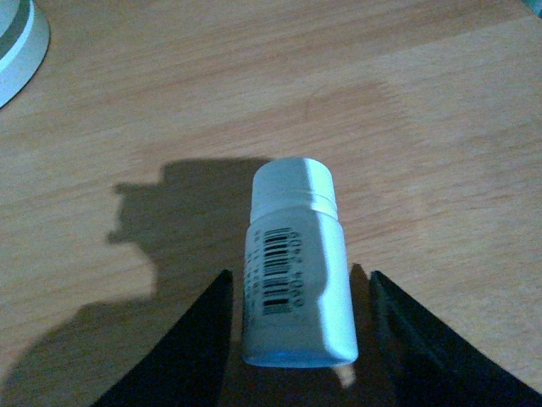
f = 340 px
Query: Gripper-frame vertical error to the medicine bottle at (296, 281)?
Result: 0.012 metres up
